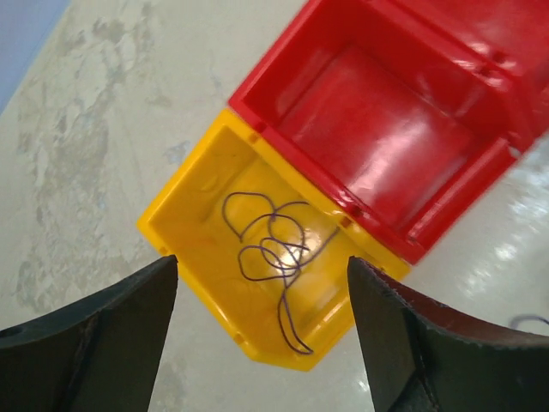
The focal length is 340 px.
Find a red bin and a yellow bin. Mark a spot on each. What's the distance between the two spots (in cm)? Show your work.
Red bin: at (258, 95), depth ≈ 25.3 cm
Yellow bin: at (172, 215), depth ≈ 27.9 cm
Difference across the image ≈ 11.7 cm
Depth difference = 27.9 − 25.3 = 2.6 cm
Distance = √(difference across the image² + depth difference²) = √(11.7² + 2.6²) = 12.0 cm
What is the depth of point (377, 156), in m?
0.286
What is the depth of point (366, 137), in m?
0.290
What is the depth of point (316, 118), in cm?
30.3
